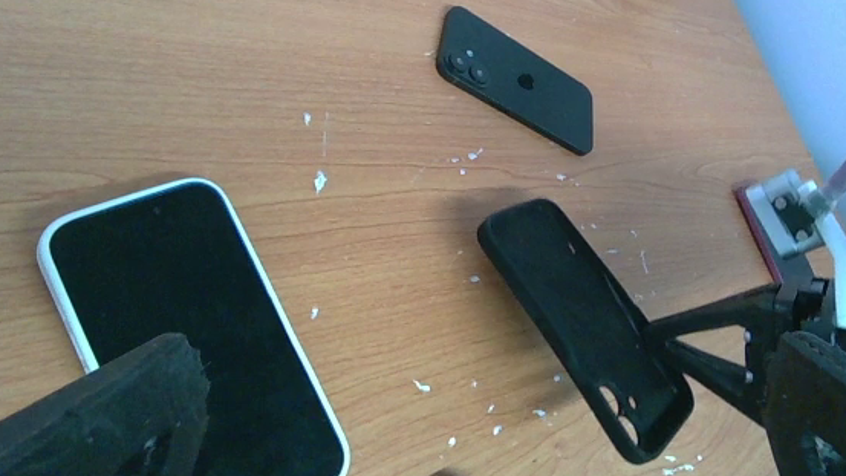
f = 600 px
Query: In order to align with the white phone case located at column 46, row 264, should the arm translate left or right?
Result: left
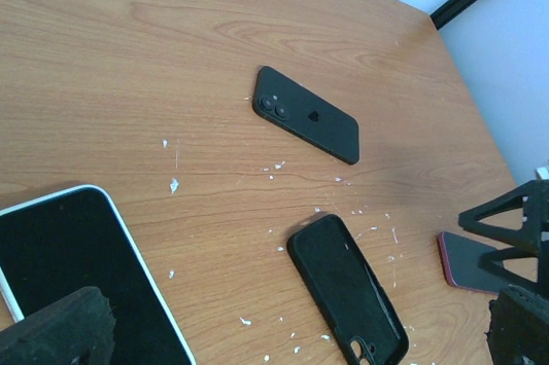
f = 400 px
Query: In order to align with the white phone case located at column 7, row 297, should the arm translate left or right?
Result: left
